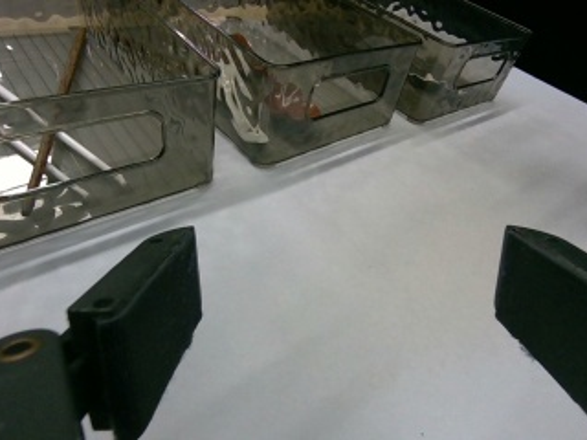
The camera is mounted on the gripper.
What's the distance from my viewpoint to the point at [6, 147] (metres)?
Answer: ~0.255 m.
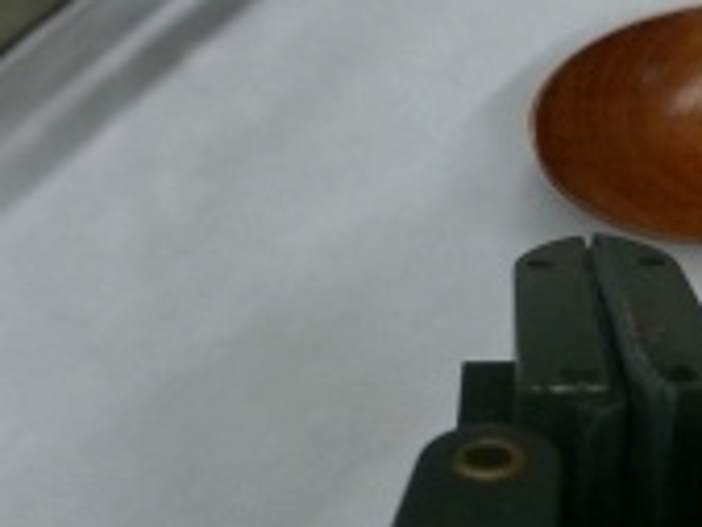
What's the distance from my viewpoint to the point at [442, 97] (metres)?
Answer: ~0.160 m.
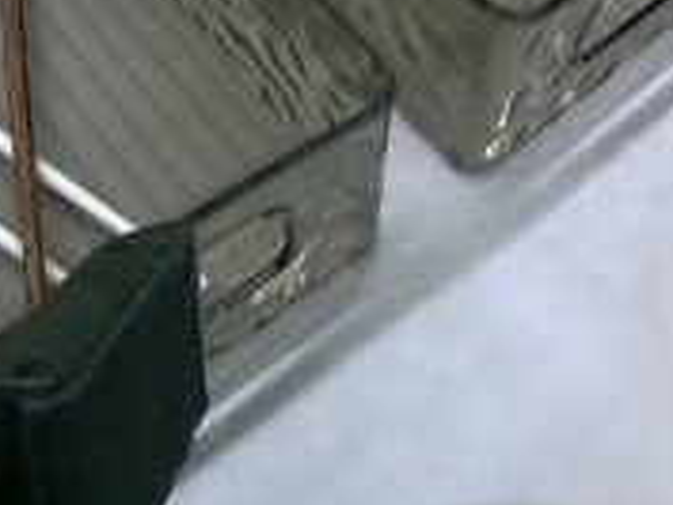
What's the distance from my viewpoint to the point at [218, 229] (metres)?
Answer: ~0.176 m.
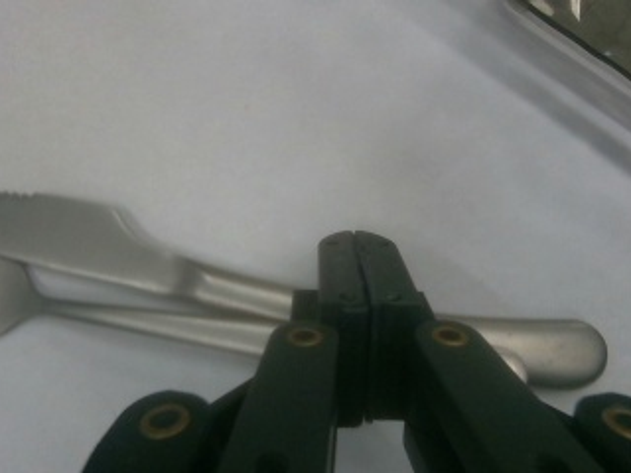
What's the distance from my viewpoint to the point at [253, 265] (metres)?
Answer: ~0.123 m.
